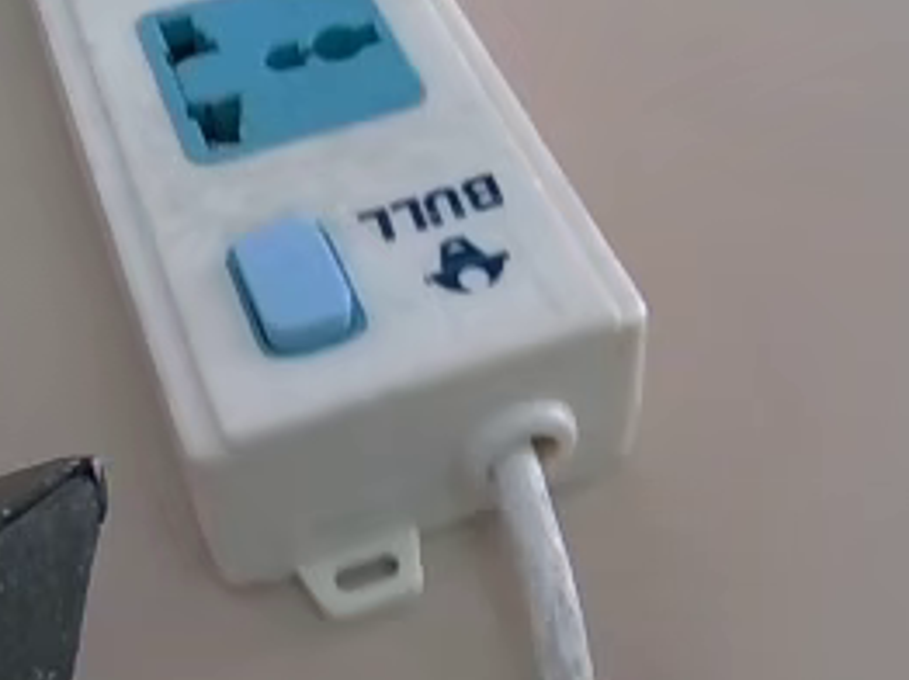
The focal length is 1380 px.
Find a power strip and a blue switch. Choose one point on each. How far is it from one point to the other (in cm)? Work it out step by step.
Power strip: at (376, 293), depth ~ 15.1 cm
Blue switch: at (293, 279), depth ~ 14.9 cm
Gap in the image plane ~ 0.9 cm
Depth gap = 15.1 - 14.9 = 0.2 cm
Distance = sqrt(gap in the image plane**2 + depth gap**2) = sqrt(0.9**2 + 0.2**2) = 0.9 cm
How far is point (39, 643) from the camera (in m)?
0.09
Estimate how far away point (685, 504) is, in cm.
18.0
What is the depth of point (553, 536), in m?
0.16
